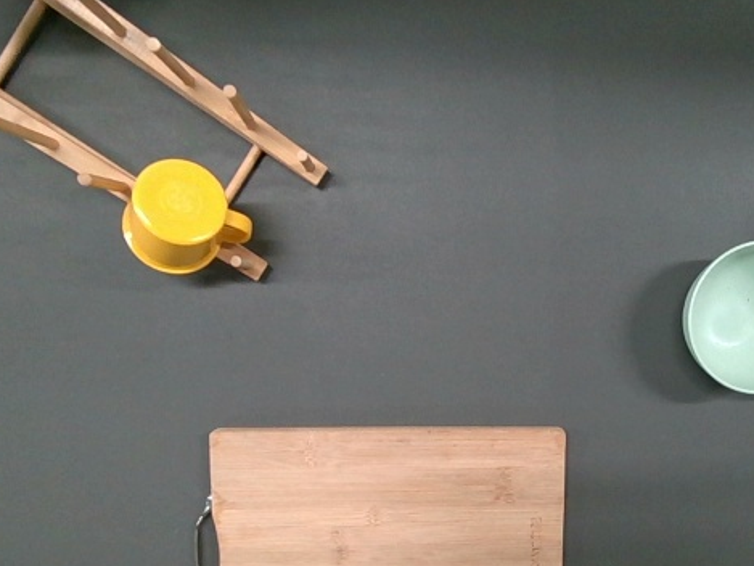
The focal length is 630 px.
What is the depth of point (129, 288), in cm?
56.6
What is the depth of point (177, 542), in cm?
59.1
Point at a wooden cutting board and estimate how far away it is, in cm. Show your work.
Location: (394, 512)
Edge pixels: (218, 551), (561, 547)
Size in the image = √((561 - 218)² + (551 - 547)²) = 343 px
True size ≈ 32.4 cm
Distance from the camera = focal length × true size / size in the image = 630 × 32.4 / 343 = 59.5 cm
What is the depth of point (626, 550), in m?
0.615
